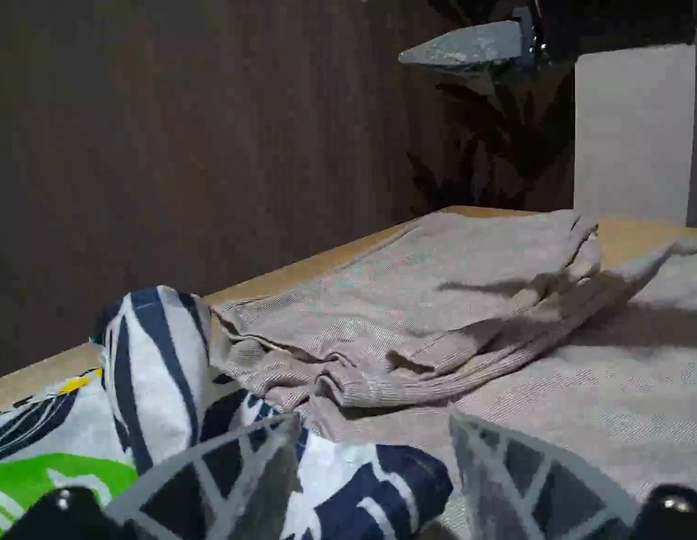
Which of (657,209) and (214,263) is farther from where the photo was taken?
(214,263)

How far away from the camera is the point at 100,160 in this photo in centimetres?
86.6

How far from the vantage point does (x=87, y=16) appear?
79.9 cm

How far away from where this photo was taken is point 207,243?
40.72 inches

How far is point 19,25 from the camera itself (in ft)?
2.388

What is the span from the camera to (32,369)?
0.385m

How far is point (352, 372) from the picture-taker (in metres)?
0.231

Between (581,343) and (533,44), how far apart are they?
0.640ft

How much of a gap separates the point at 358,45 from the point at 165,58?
0.544 metres

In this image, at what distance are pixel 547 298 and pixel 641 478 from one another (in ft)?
0.675

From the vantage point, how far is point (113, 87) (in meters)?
0.855

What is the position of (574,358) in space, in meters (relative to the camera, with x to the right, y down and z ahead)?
(0.140, 0.055, 0.265)

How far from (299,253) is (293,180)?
0.188 metres

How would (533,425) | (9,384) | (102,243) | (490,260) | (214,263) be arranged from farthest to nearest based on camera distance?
1. (214,263)
2. (102,243)
3. (490,260)
4. (9,384)
5. (533,425)

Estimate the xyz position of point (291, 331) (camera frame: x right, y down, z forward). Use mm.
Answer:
(-44, 47, 346)

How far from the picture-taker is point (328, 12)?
1.148 metres

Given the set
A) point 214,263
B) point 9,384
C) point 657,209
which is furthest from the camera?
point 214,263

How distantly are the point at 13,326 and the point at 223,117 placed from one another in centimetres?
59.9

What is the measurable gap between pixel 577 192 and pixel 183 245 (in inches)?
32.52

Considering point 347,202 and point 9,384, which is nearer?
point 9,384

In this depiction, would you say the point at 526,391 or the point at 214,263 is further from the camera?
the point at 214,263

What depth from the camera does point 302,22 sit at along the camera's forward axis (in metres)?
1.102

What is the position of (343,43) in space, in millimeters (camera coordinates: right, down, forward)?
(-17, -606, 1194)
